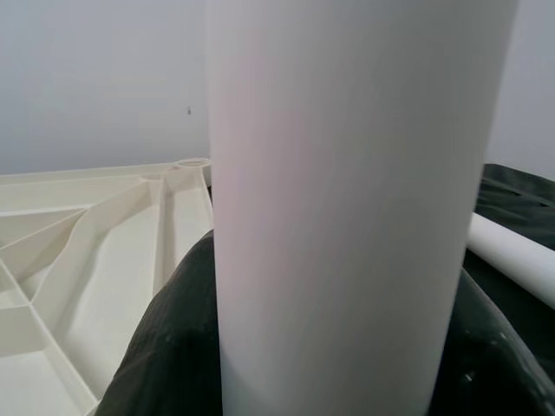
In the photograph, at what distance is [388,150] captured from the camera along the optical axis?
0.051 m

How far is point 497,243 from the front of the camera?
25.1cm

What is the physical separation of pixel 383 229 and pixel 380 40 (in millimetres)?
27

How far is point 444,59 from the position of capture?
1.84 inches

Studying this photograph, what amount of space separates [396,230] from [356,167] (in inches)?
0.48

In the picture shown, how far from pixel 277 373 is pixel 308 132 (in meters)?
0.039

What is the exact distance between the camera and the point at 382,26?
0.046 m

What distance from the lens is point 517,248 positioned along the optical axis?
0.237 metres

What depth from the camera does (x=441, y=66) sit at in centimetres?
4.7

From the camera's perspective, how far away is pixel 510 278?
241 millimetres

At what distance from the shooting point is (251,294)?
5.5 centimetres

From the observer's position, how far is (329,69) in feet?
0.159

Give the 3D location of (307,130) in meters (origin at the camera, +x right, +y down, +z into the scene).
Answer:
(0.004, -0.011, 0.051)

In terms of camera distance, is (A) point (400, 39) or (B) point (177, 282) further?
(B) point (177, 282)

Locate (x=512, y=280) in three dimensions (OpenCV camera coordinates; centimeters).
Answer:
(16.0, 5.2, 23.8)

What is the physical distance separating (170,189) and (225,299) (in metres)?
0.343

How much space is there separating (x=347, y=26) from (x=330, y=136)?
0.015 m

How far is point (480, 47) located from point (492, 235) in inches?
9.92

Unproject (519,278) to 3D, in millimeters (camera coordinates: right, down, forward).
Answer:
(159, 50, 231)
